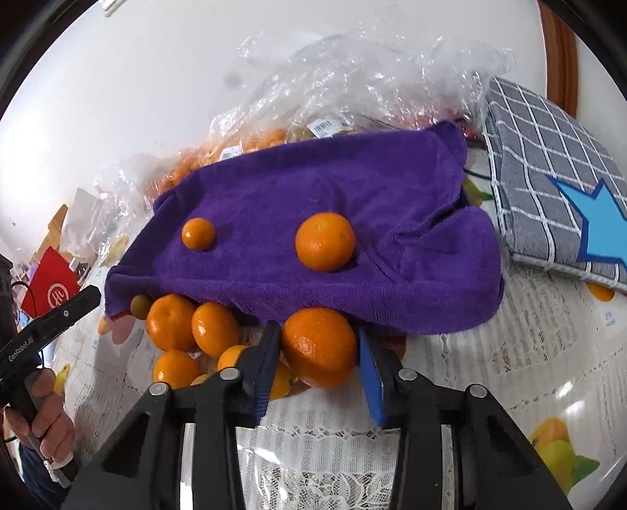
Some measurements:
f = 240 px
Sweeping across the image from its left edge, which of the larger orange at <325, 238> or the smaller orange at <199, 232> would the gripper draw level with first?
The smaller orange
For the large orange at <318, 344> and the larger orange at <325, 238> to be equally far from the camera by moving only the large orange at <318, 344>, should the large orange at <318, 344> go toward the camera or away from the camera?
Away from the camera
